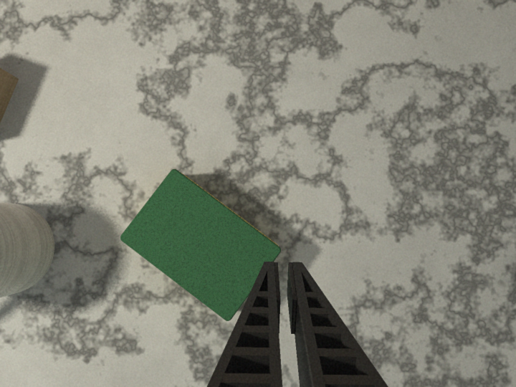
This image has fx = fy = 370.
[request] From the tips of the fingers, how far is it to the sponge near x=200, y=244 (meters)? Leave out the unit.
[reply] 0.149
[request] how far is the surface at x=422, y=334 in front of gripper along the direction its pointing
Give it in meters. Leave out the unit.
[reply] 0.130
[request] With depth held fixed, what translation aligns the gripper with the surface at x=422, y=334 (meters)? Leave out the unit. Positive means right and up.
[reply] 0.136, -0.147
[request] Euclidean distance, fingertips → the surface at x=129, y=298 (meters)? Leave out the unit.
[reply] 0.223
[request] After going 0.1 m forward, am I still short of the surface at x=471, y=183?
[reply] Yep
